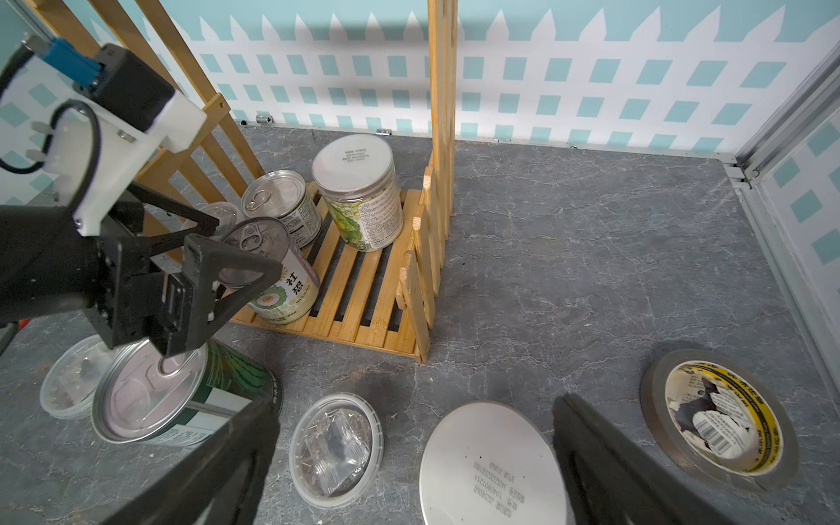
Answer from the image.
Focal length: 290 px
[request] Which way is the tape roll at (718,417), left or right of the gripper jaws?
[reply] right
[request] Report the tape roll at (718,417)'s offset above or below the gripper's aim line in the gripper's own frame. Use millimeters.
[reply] down by 137 mm
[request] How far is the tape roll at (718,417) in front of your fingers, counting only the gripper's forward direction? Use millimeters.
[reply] 103 mm
